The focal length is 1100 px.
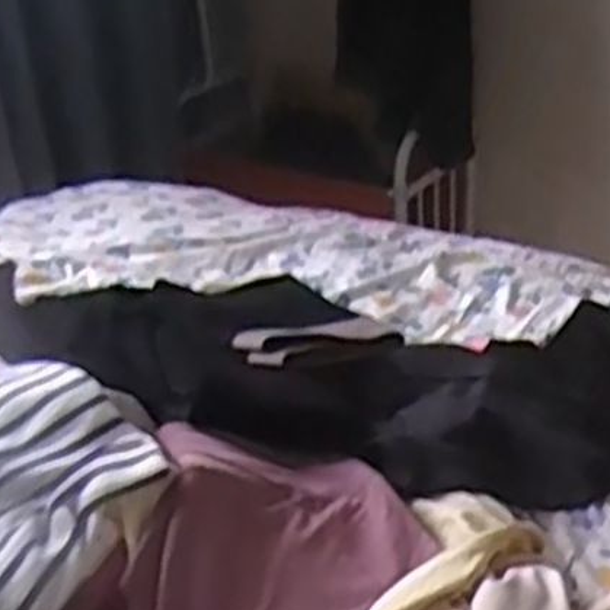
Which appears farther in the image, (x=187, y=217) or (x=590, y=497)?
(x=187, y=217)

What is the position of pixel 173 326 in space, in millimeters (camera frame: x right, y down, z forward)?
(-130, 24, 1134)

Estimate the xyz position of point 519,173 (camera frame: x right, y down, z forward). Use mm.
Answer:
(457, -277, 2375)

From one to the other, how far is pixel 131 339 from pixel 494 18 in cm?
136.4

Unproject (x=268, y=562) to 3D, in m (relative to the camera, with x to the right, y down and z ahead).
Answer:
(-0.026, 0.182, 0.769)

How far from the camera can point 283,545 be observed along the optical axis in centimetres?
78.5

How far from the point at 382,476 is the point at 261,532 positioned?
0.139 meters

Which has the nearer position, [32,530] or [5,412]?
[32,530]

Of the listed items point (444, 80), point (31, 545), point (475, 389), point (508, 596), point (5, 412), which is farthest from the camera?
point (444, 80)

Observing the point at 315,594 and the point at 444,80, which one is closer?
the point at 315,594

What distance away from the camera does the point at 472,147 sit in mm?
2350

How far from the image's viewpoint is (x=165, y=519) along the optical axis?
0.774 meters

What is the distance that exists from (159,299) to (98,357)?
0.357 feet

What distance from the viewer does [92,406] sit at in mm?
861

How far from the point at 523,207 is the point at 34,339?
1.406 metres

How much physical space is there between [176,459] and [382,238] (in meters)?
0.661

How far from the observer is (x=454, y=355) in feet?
3.592

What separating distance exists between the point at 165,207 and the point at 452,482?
0.795 metres

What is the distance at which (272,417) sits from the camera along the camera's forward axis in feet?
3.182

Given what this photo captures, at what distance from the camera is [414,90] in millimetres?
2217

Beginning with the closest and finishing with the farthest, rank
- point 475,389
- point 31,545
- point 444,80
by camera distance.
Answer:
point 31,545 → point 475,389 → point 444,80

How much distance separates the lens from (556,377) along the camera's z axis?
1.032 metres

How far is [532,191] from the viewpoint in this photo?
93.72 inches
